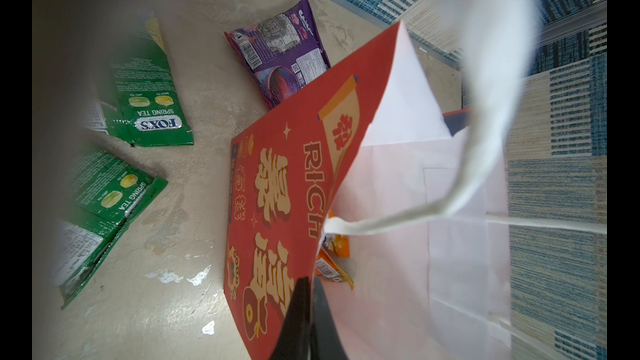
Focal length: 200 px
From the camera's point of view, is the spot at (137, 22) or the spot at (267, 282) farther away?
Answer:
spot at (137, 22)
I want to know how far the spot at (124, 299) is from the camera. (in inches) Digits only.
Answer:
9.4
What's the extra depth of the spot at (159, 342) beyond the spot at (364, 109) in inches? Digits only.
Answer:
7.0
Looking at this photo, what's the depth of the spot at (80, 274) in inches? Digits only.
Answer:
8.0
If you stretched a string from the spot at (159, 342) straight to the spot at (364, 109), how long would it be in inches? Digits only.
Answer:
14.0
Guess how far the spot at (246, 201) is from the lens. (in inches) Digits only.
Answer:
7.8
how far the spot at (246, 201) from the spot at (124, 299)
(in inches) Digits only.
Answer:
7.9
